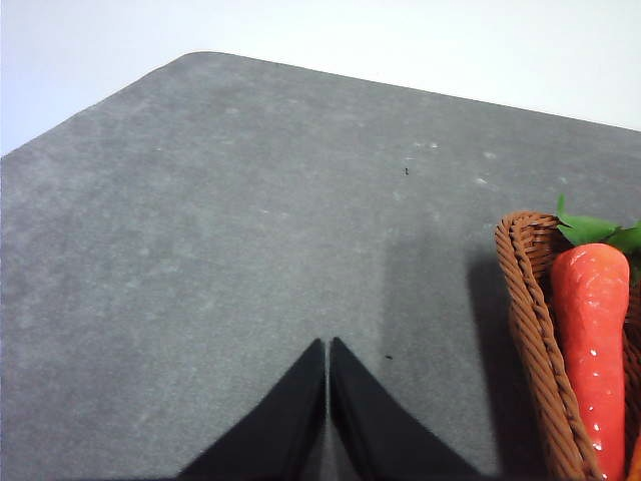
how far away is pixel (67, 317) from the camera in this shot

Roughly 267 millimeters.

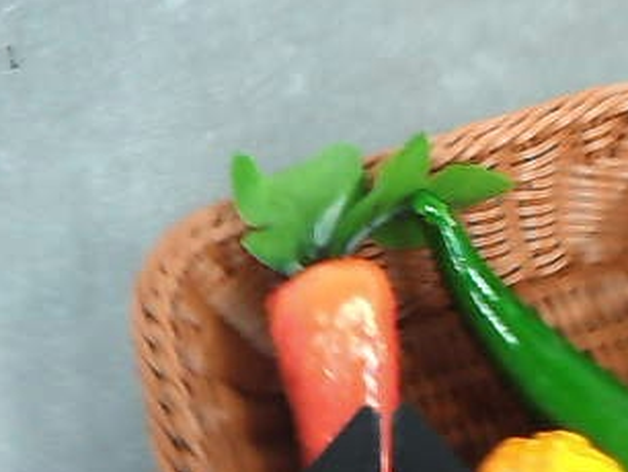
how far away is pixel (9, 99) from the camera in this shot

Roughly 424 millimeters.

